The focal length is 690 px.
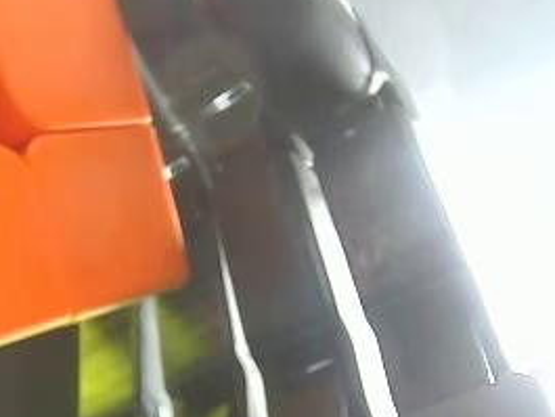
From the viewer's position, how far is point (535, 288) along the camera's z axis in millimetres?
381

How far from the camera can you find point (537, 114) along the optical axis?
378 mm

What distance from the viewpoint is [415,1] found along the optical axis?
0.401 meters

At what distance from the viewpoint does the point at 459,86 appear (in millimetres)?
396
